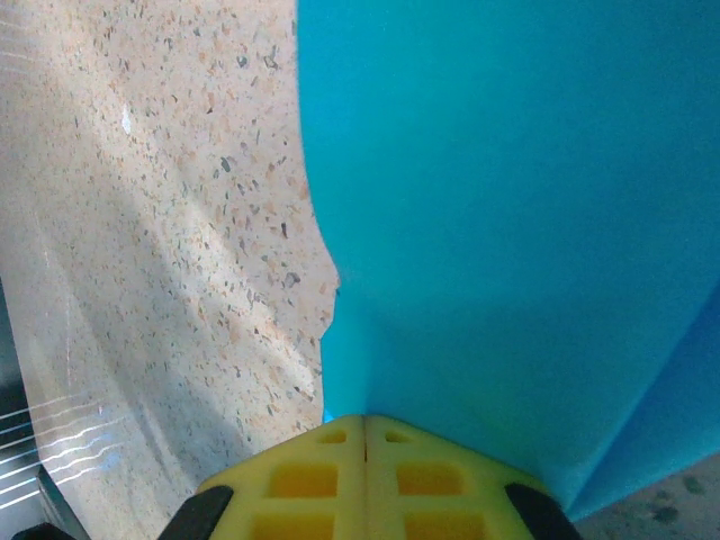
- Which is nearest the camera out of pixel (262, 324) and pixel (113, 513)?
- pixel (262, 324)
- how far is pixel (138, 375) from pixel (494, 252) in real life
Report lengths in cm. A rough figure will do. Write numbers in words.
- nineteen centimetres
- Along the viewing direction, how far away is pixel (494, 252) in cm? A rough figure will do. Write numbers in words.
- seven centimetres
